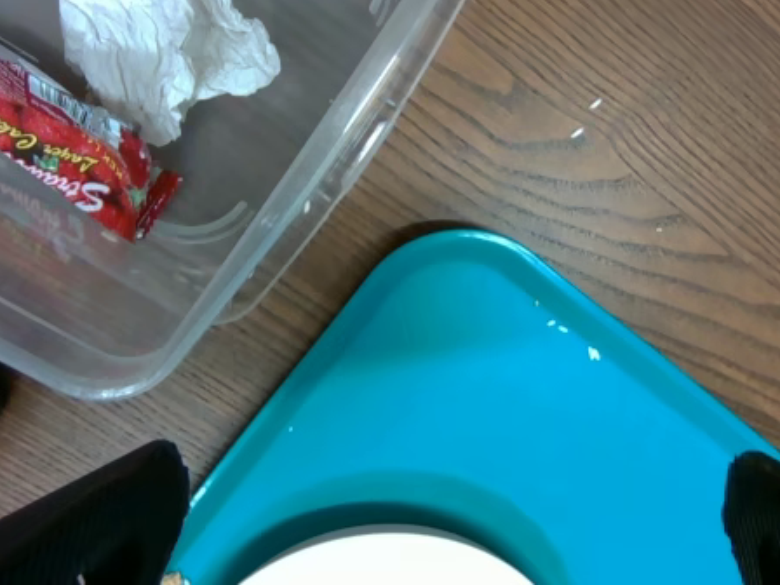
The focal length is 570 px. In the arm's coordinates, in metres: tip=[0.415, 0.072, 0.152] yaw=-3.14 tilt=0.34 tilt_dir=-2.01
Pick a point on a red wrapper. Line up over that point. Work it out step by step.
Red wrapper: pixel (60, 134)
Spot straight below the gripper: (401, 299)
Error right in the picture ≈ -0.118 m
Error up in the picture ≈ 0.064 m
Picture right, in the arm's axes = (cos(yaw), sin(yaw)) = (cos(-3.14), sin(-3.14)) = (-1.000, -0.002)
Picture up, in the arm's axes = (-sin(yaw), cos(yaw)) = (0.002, -1.000)
Move = error right × picture right + error up × picture up = -0.118 × (-1.000, -0.002) + 0.064 × (0.002, -1.000) = (0.118, -0.064) m
Goal = tip + move = (0.415, 0.072) + (0.118, -0.064) = (0.533, 0.008) m
Length of the move = √(0.118² + (-0.064)²) = 0.134 m
Already lined up (within 0.02 m)? 0.134 ≥ 0.02, so no
